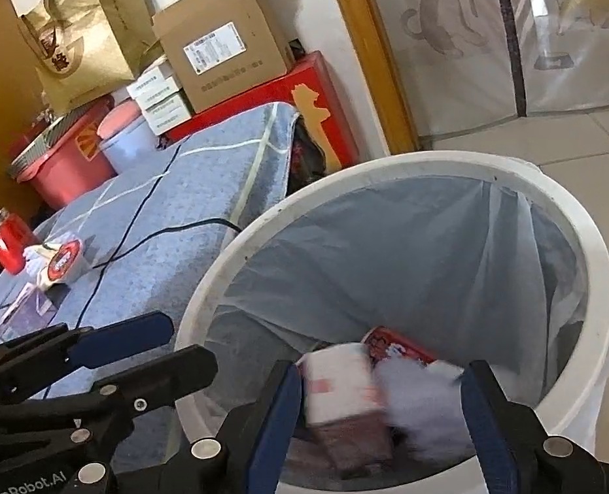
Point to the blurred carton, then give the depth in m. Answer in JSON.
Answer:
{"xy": [342, 387], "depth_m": 0.198}

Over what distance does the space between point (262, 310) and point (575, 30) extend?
4.365ft

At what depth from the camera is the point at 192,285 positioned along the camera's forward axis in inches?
11.01

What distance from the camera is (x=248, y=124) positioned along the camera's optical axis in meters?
0.51

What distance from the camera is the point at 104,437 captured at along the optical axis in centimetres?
11.1

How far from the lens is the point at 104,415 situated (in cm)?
12.1

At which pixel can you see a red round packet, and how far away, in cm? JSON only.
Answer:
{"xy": [64, 257], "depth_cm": 33.9}

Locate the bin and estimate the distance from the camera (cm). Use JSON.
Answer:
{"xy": [597, 257], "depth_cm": 14.6}

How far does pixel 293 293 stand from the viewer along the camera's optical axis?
1.008ft

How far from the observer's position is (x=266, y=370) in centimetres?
27.9

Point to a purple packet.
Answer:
[28, 309]

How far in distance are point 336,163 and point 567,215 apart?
0.81 meters

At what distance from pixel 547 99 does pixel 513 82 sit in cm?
14.9

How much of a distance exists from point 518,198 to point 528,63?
46.71 inches

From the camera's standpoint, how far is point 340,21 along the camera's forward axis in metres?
0.88

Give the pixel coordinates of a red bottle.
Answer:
(8, 244)

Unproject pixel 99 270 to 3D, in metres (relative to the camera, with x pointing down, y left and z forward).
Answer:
(0.020, 0.214, 0.380)

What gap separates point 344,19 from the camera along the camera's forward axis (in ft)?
2.86

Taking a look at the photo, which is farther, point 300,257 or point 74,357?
point 300,257

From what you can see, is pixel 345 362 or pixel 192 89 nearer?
pixel 345 362

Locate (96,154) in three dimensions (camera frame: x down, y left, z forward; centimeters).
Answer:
(-26.2, 59.7, 101.2)
